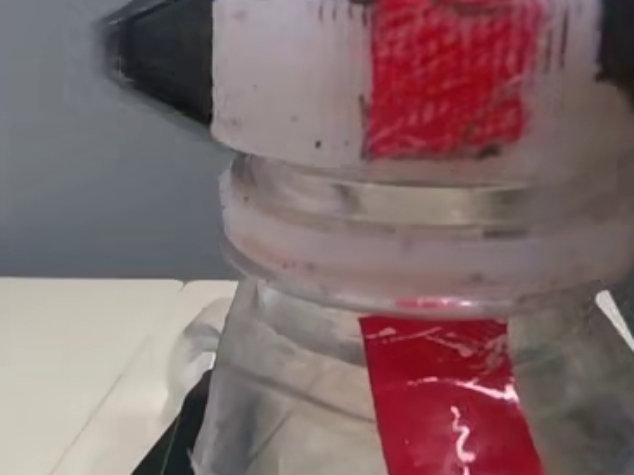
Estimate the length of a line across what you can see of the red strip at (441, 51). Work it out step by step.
Physical size ~ 1.3 cm
Edges: (371, 48), (532, 56)
Size in pixels = sqrt((532 - 371)**2 + (56 - 48)**2) = 161 px
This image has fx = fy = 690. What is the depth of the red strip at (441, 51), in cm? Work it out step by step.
Distance from the camera = focal length * physical size / size in pixels = 690 * 1.3 / 161 = 5.6 cm
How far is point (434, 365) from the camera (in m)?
0.061
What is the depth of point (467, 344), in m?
0.061
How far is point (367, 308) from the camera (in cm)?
6.1
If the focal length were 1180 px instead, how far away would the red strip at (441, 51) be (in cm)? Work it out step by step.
Distance from the camera = focal length * physical size / size in pixels = 1180 * 1.3 / 161 = 9.5 cm
